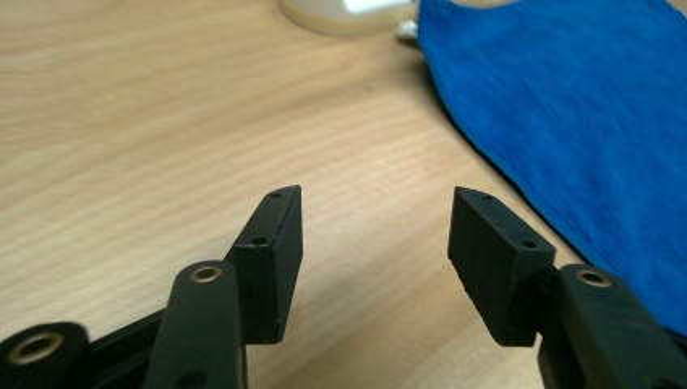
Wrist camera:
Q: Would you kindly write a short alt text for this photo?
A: A black two-fingered gripper is open above a wooden surface with a blue cloth on the right.
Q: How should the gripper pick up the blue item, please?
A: Pinch an edge or fold gently.
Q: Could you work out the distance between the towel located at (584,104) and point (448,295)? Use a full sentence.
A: Taking depth into account, the towel located at (584,104) and point (448,295) are 6.5 inches apart.
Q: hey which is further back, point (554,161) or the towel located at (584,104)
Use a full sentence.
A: Between point (554,161) and the towel located at (584,104), the object deeper in the scene is the towel located at (584,104).
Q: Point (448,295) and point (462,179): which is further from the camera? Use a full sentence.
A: Looking at point (448,295) and point (462,179), the one further back is point (462,179).
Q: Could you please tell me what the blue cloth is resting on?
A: The blue cloth is resting on a light wooden surface.
